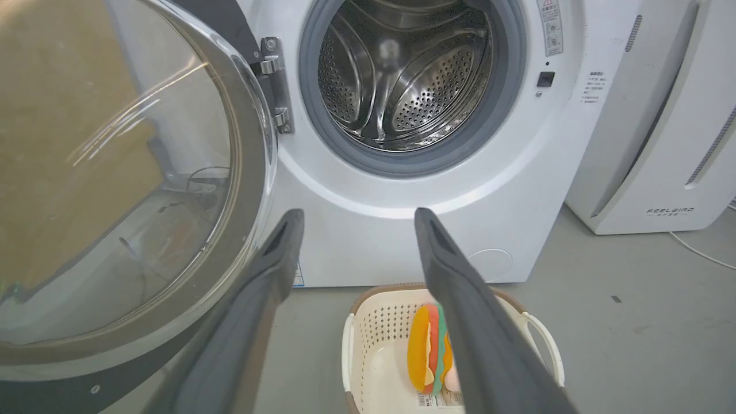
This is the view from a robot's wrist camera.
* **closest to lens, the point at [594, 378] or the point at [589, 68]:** the point at [589, 68]
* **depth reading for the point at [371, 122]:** 854 millimetres
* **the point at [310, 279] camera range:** 656 millimetres
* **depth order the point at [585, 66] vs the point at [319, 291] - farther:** the point at [319, 291]
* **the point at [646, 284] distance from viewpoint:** 668 millimetres
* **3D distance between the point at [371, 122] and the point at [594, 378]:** 787 millimetres
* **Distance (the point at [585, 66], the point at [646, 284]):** 624 millimetres
